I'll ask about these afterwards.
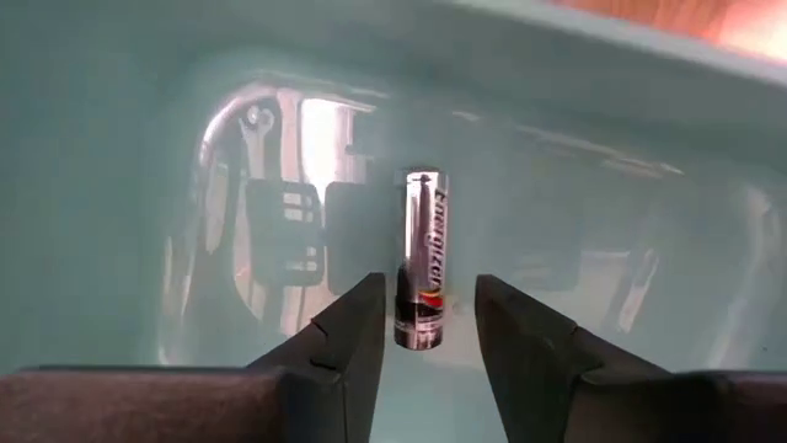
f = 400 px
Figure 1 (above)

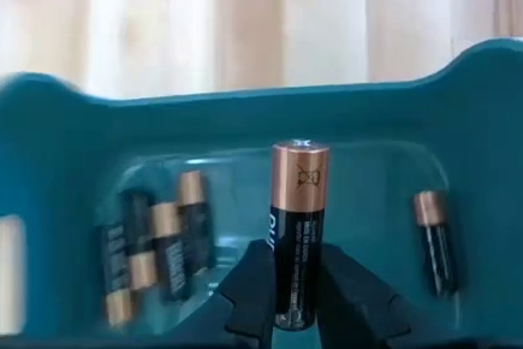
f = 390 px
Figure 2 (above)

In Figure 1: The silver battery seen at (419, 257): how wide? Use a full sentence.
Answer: To grasp the silver battery seen at (419, 257), the gripper must open about 1.2 cm.
